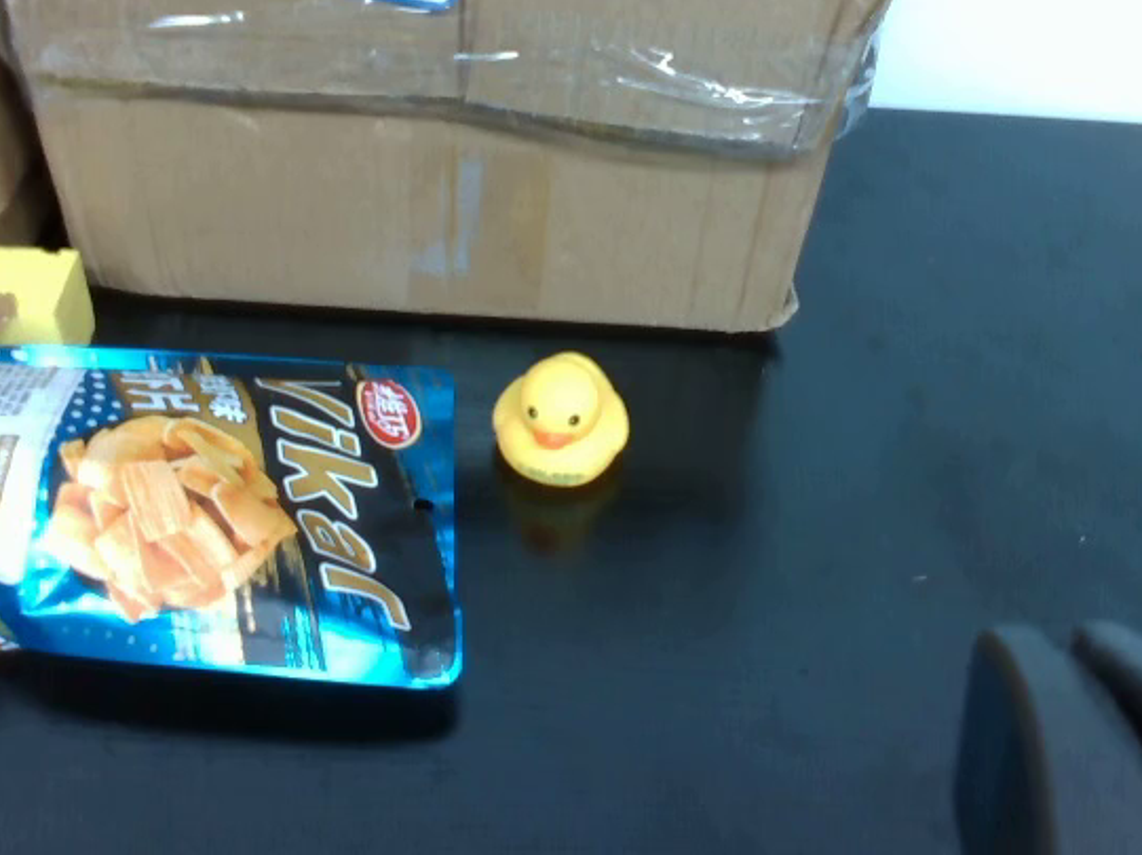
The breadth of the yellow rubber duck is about four centimetres.
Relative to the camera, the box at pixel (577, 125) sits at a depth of forty-four centimetres.
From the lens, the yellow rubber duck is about forty-two centimetres away.
